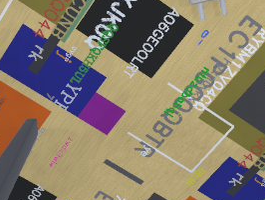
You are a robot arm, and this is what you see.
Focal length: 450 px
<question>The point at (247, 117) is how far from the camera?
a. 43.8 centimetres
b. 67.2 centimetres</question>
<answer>a</answer>
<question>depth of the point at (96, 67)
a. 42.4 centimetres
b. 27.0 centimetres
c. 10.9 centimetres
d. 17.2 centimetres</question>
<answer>a</answer>
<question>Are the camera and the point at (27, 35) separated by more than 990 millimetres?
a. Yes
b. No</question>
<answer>b</answer>
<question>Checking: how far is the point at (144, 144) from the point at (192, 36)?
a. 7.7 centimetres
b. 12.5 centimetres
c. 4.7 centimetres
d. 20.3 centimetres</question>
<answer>b</answer>
